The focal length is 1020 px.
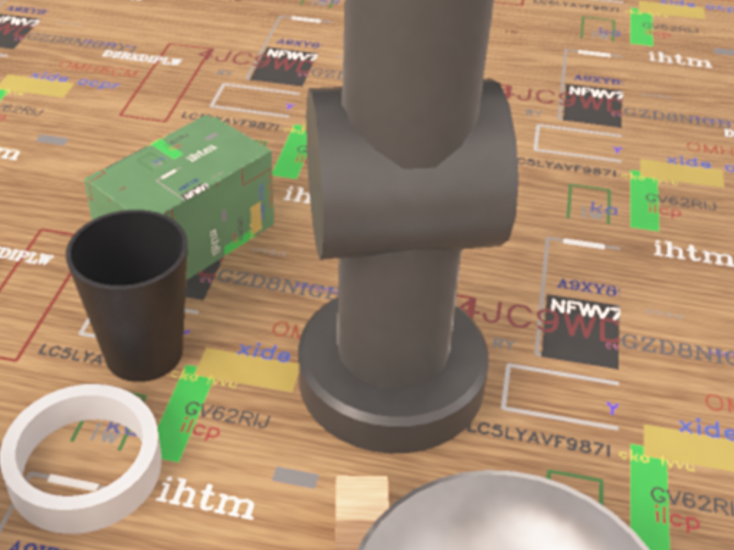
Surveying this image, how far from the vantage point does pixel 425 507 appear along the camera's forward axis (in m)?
0.572

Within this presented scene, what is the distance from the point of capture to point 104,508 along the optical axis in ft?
1.940

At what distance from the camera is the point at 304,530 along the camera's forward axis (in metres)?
0.606

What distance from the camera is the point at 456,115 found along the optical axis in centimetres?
50.7

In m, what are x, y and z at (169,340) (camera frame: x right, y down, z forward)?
(-0.130, 0.043, 0.667)

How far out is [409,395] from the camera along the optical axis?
25.14 inches

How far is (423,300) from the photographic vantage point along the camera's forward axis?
0.593m

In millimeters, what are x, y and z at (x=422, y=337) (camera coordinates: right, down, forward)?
(33, 37, 615)

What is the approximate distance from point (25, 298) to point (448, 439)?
1.070ft

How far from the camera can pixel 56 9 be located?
1058 mm

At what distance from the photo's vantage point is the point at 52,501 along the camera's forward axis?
586 mm

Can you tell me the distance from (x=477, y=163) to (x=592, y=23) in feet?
1.975

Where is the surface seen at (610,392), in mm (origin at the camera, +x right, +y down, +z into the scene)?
(163, 78, 692)

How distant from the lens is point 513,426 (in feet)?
2.190
